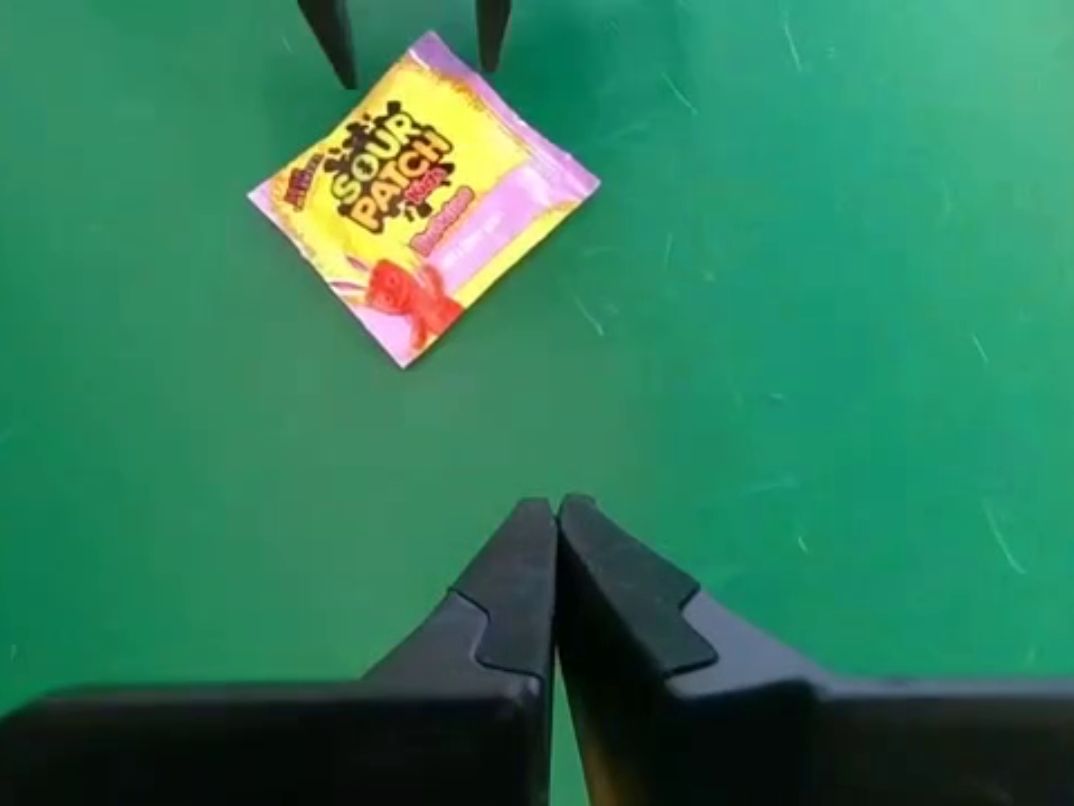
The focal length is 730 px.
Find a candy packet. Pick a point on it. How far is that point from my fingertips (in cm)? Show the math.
Where the fingertips would meet: pixel (559, 529), depth ≈ 10.9 cm
Candy packet: pixel (424, 198), depth ≈ 22.7 cm
Forward = object depth − fingertip depth = 22.7 − 10.9 = 11.8 cm
Right of the fingertips ≈ -3.1 cm
Down from the fingertips ≈ -8.3 cm
Distance = √(forward² + right² + down²) = √(11.8² + (-3.1)² + (-8.3)²) = 14.8 cm
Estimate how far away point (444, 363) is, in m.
0.220
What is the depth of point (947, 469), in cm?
19.3
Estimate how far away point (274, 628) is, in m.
0.210
